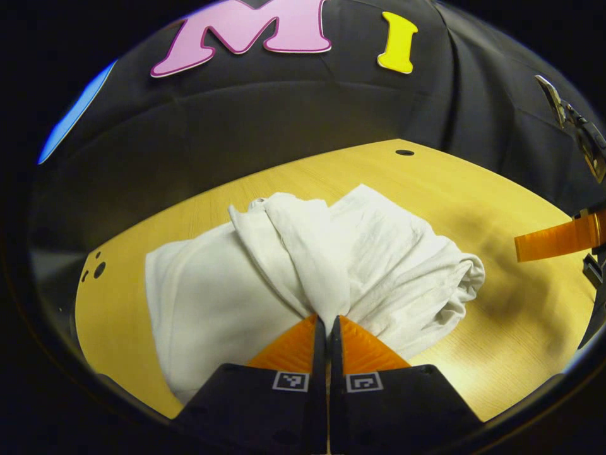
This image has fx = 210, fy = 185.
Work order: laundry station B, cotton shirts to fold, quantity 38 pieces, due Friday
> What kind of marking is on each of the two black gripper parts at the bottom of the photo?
Small black-and-white square tags
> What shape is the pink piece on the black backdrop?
It is shaped like a capital letter M.
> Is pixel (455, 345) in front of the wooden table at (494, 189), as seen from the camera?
yes
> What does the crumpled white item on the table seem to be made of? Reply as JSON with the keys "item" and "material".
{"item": "crumpled white item", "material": "fabric"}
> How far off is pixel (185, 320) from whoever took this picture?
Approximately 5.3 inches.
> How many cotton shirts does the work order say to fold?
38 pieces
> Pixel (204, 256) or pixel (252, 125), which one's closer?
That would be pixel (204, 256).
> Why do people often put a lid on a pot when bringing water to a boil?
A lid keeps the heat in, so the water boils sooner.
